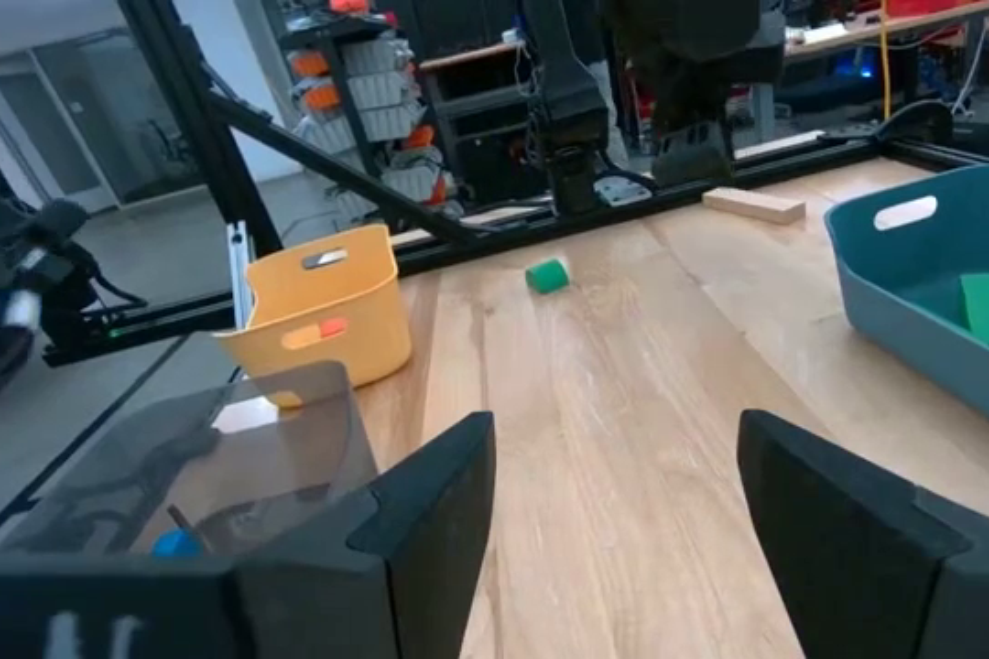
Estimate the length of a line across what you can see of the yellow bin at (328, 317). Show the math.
True span ≈ 13.0 cm
Edge pixels: (220, 341), (399, 296)
Span in pixels = √((399 - 220)² + (341 - 296)²) = 185 px
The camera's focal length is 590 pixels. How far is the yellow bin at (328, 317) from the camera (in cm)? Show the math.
Depth = focal length × true span / span in pixels = 590 × 13.0 / 185 = 41.5 cm
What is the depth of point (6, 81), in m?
4.378
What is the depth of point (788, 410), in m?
0.338
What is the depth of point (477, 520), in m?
0.089
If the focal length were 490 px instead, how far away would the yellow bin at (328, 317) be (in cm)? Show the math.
Depth = focal length × true span / span in pixels = 490 × 13.0 / 185 = 34.4 cm
